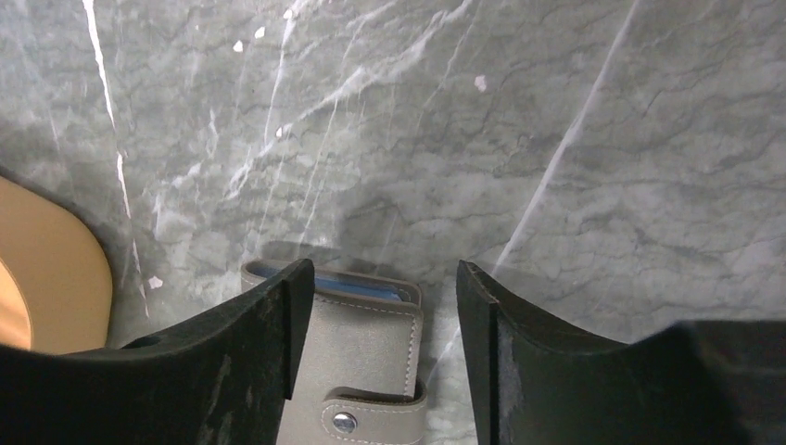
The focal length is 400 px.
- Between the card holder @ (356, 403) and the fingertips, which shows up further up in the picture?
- the fingertips
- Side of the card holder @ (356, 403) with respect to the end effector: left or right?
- left
